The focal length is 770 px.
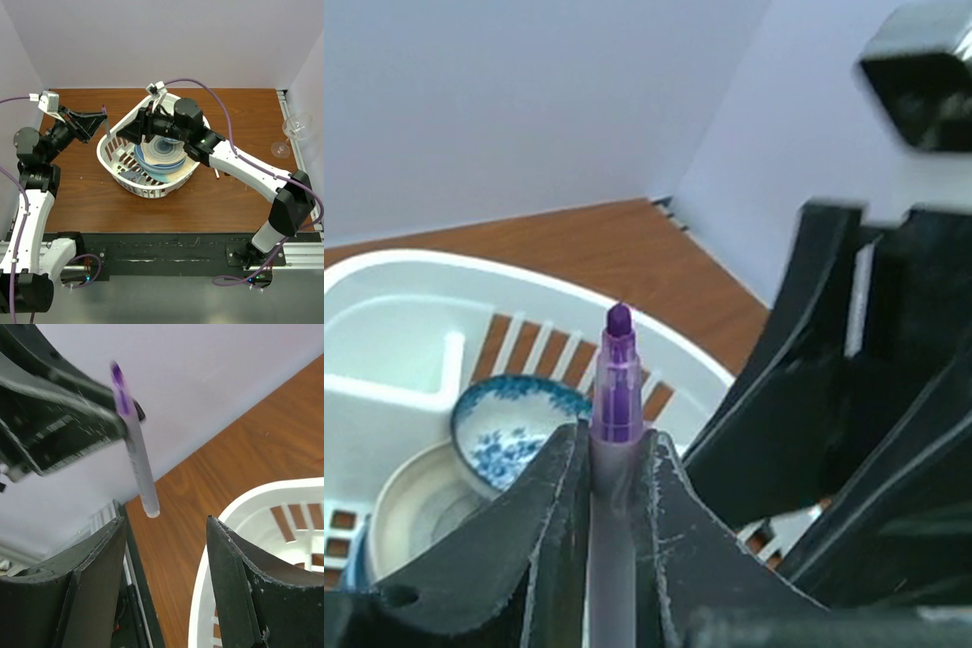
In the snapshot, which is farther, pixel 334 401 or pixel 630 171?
pixel 630 171

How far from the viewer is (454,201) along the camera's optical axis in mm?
809

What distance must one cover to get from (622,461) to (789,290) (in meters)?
0.119

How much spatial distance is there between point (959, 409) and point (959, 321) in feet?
0.141

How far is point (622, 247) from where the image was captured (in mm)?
941

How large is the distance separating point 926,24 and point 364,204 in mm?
620

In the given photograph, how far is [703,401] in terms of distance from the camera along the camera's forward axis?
55.5 centimetres

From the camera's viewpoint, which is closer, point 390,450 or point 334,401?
point 334,401

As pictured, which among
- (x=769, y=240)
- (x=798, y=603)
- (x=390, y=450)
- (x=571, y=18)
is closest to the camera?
(x=798, y=603)

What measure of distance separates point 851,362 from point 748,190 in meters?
0.817

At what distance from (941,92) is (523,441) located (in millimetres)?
390

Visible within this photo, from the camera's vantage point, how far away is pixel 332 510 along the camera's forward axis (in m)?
0.520

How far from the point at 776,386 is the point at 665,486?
0.124m

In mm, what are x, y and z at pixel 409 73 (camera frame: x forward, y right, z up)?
(662, -208, 218)

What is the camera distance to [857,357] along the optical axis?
250 millimetres

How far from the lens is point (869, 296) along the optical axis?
25.2 centimetres

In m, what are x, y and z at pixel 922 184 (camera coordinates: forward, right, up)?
(0.244, 0.088, 0.045)

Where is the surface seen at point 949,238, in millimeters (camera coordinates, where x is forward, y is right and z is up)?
(222, 88, 25)

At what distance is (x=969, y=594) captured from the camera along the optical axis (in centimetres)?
20.1

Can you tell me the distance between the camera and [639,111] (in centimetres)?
92.7

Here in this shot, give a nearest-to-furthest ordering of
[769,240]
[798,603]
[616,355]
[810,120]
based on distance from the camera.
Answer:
[798,603], [616,355], [810,120], [769,240]

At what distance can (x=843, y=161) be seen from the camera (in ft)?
3.069
